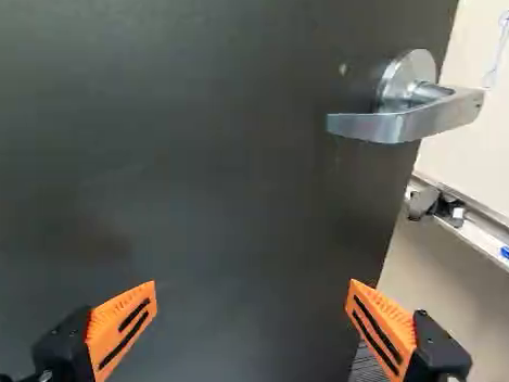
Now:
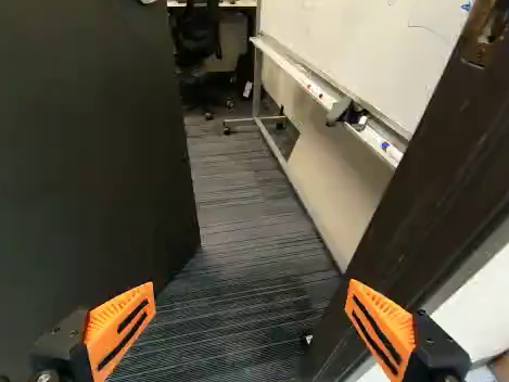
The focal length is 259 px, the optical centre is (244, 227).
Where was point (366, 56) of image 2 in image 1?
[452, 141]
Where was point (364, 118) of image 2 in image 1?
[459, 211]
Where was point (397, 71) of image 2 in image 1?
out of view
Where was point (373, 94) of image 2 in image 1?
[471, 184]
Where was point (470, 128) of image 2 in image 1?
out of view
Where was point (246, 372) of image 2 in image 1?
out of view
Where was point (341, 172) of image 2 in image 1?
[412, 258]
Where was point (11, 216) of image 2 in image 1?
out of view
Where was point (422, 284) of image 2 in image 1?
out of view
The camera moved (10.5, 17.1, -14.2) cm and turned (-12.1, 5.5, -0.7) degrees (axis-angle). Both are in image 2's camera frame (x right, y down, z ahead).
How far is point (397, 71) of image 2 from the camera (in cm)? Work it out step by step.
Match in image 1: out of view, so can't triangulate
Depth by eye ≈ 69.1 cm
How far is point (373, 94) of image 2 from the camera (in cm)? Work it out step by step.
Match in image 1: (471, 184)
Lens distortion: small
Without the rotation = (471, 184) rotated by (12.1, -5.5, 0.7) degrees = (442, 133)
Disparity in x = 442 - 373 = 69 px
Pixels from centre = 442 - 244 = 198 px
Depth = (focal length · move right - pixels from centre · move ahead) / disparity = (259 · 10.5 - 198 · (-14.2)) / 69 = (2719.5 - (-2811.6)) / 69 = 5531.1 / 69 = 80.2 cm
